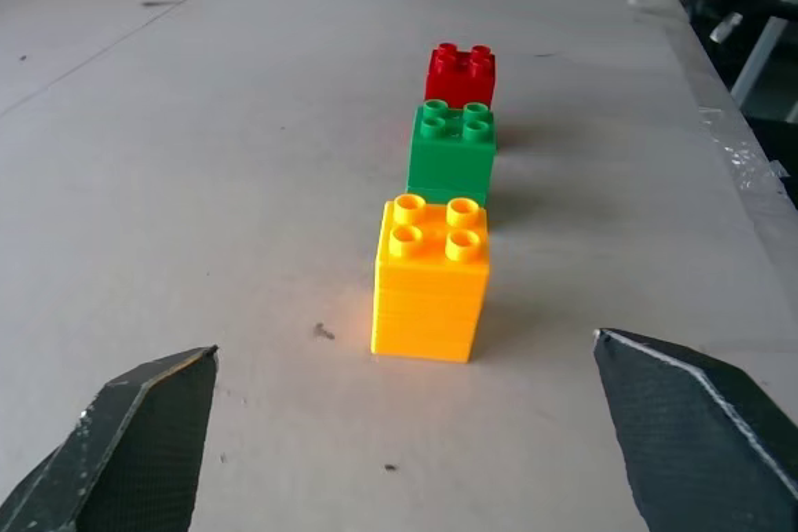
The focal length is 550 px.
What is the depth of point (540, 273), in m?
0.194
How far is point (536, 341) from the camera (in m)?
0.172
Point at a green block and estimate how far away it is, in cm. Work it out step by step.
Location: (454, 150)
Opposite edges: (410, 148), (494, 157)
Apparent span = √((494 - 410)² + (157 - 148)²) = 84 px
Real span ≈ 3.1 cm
Distance from the camera = focal length · real span / apparent span = 550 · 3.1 / 84 = 20.3 cm
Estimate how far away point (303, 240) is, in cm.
20.9
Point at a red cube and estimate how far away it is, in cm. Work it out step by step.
Location: (459, 75)
Opposite edges: (428, 74), (494, 78)
Apparent span = √((494 - 428)² + (78 - 74)²) = 66 px
Real span ≈ 2.9 cm
Distance from the camera = focal length · real span / apparent span = 550 · 2.9 / 66 = 24.2 cm
